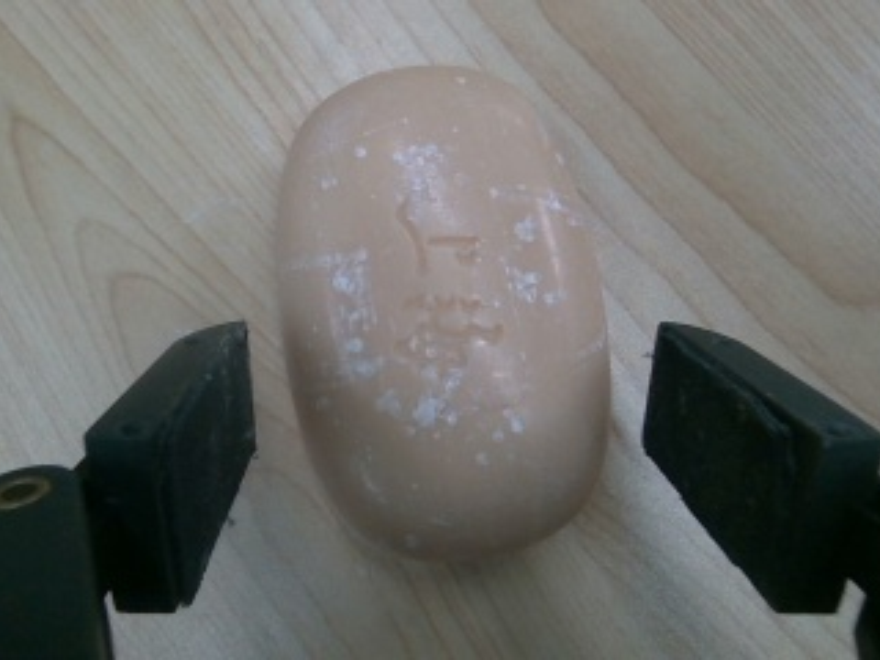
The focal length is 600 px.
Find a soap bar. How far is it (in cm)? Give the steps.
Pixel: (441, 295)
Edge pixels: (401, 69), (482, 552)
Size in the image = √((482 − 401)² + (552 − 69)²) = 490 px
Actual size ≈ 8.7 cm
Depth = focal length × actual size / size in the image = 600 × 8.7 / 490 = 10.7 cm
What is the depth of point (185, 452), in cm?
7.0
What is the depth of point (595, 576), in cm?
11.5
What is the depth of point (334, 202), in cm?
10.2
